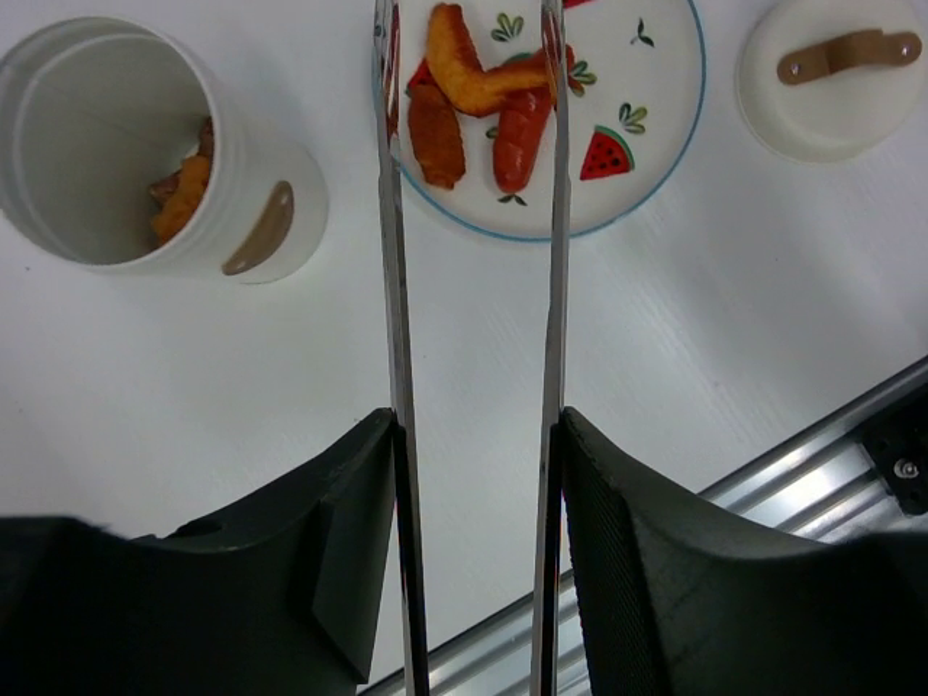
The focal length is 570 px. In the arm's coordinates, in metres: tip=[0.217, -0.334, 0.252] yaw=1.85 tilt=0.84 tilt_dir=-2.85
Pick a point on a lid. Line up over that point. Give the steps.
Lid: pixel (833, 71)
Going straight down, the gripper lands at: (483, 365)
Error right in the picture: about 0.207 m
Error up in the picture: about 0.177 m
Picture right, in the arm's axes = (cos(yaw), sin(yaw)) = (cos(1.85), sin(1.85)) = (-0.276, 0.961)
Picture up, in the arm's axes = (-sin(yaw), cos(yaw)) = (-0.961, -0.276)
Move = error right * picture right + error up * picture up = 0.207 * (-0.276, 0.961) + 0.177 * (-0.961, -0.276) = (-0.227, 0.150) m
New position = tip + move = (0.217, -0.334) + (-0.227, 0.150) = (-0.010, -0.184) m
Length of the move = sqrt((-0.227)^2 + 0.150^2) = 0.272 m
Lined up to begin with (within 0.02 m)? 0.272 >= 0.02, so no
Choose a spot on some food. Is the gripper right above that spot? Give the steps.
Food: pixel (432, 119)
Going straight down, the gripper lands at: (483, 365)
Error right in the picture: about -0.031 m
Error up in the picture: about 0.154 m
Picture right, in the arm's axes = (cos(yaw), sin(yaw)) = (cos(1.85), sin(1.85)) = (-0.276, 0.961)
Picture up, in the arm's axes = (-sin(yaw), cos(yaw)) = (-0.961, -0.276)
Move = error right * picture right + error up * picture up = -0.031 * (-0.276, 0.961) + 0.154 * (-0.961, -0.276) = (-0.139, -0.072) m
New position = tip + move = (0.217, -0.334) + (-0.139, -0.072) = (0.078, -0.406) m
Length of the move = sqrt((-0.139)^2 + (-0.072)^2) = 0.157 m
Lined up (within 0.02 m)? 0.157 >= 0.02, so no
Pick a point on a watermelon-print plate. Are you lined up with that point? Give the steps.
Watermelon-print plate: pixel (640, 68)
Going straight down, the gripper lands at: (483, 365)
Error right in the picture: about 0.100 m
Error up in the picture: about 0.190 m
Picture right, in the arm's axes = (cos(yaw), sin(yaw)) = (cos(1.85), sin(1.85)) = (-0.276, 0.961)
Picture up, in the arm's axes = (-sin(yaw), cos(yaw)) = (-0.961, -0.276)
Move = error right * picture right + error up * picture up = 0.100 * (-0.276, 0.961) + 0.190 * (-0.961, -0.276) = (-0.210, 0.044) m
New position = tip + move = (0.217, -0.334) + (-0.210, 0.044) = (0.007, -0.290) m
Length of the move = sqrt((-0.210)^2 + 0.044^2) = 0.215 m
Lined up (within 0.02 m)? 0.215 >= 0.02, so no
